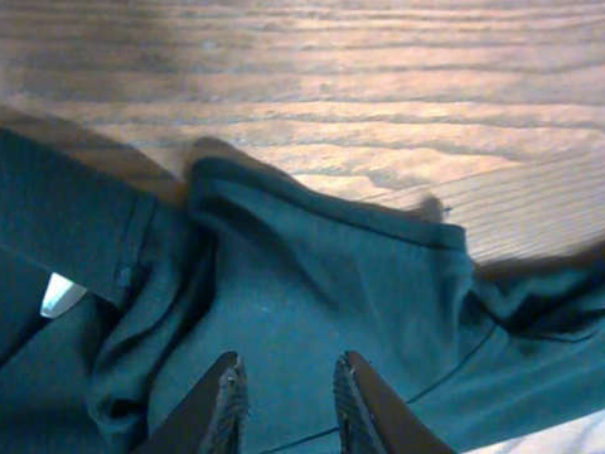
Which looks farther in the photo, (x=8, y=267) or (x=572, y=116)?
(x=572, y=116)

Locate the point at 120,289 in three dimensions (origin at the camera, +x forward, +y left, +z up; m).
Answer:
(0.166, 0.075, -0.026)

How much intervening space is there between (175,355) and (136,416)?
0.04 metres

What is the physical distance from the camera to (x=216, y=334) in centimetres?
17.1

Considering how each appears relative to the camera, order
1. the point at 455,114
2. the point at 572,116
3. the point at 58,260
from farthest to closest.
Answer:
the point at 572,116 → the point at 455,114 → the point at 58,260

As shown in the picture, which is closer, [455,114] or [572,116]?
[455,114]

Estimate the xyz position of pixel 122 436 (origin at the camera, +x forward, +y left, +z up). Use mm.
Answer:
(179, 80, -94)

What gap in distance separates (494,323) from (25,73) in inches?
10.07

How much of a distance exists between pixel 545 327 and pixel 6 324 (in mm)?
285

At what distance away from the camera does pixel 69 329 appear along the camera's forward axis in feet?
0.56

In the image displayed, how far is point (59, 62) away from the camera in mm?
162

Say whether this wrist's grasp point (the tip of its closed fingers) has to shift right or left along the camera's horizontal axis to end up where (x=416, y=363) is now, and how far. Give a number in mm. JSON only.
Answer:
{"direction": "right", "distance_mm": 62}

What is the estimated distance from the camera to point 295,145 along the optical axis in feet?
0.66

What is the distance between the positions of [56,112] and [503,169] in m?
0.24

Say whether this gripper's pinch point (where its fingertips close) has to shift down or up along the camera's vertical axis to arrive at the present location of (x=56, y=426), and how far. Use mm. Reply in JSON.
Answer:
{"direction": "down", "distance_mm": 52}

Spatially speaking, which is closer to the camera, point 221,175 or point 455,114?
point 221,175

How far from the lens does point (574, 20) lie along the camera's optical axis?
25.7 cm

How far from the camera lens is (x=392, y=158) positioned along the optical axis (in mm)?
223

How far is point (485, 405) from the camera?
247 mm

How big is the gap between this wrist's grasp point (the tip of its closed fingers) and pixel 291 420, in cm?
11.4

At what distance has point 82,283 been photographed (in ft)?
0.53

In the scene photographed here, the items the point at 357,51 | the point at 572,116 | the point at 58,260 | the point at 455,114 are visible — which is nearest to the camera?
the point at 58,260

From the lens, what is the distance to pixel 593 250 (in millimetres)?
290

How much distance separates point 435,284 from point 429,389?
0.182ft

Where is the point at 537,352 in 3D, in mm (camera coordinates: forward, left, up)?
(243, -139, -74)

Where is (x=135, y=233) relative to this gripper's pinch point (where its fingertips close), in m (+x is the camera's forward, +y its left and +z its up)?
(0.070, 0.065, 0.031)
